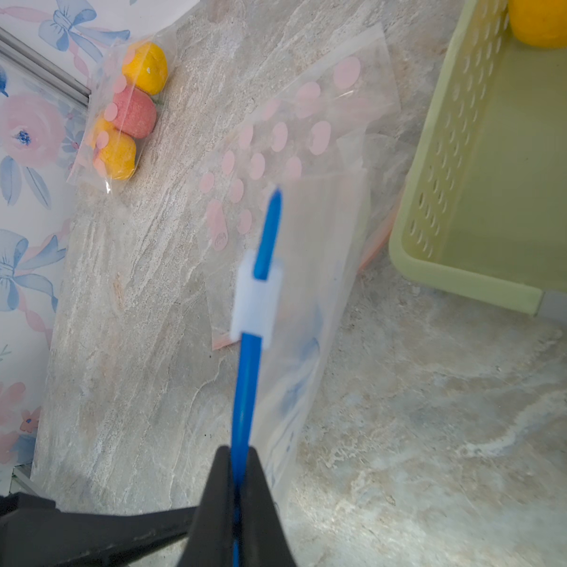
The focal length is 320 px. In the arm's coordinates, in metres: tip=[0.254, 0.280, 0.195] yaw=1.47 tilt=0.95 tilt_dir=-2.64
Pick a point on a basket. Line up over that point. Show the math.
Basket: at (554, 219)
Going straight down, the gripper lands at: (395, 415)
Gap right in the picture ≈ 0.107 m
Gap up in the picture ≈ 0.114 m
Picture right, in the arm's axes = (cos(yaw), sin(yaw)) = (cos(1.47), sin(1.47)) = (0.101, 0.995)
Picture up, in the arm's axes = (-sin(yaw), cos(yaw)) = (-0.995, 0.101)
Move = gap right * picture right + gap up * picture up = 0.107 * (0.101, 0.995) + 0.114 * (-0.995, 0.101) = (-0.103, 0.118) m
Target = tip + move = (0.254, 0.280) + (-0.103, 0.118) = (0.151, 0.398) m
Length of the move = sqrt((-0.103)^2 + 0.118^2) = 0.157 m
Lined up before the move (within 0.02 m)? 0.157 >= 0.02, so no
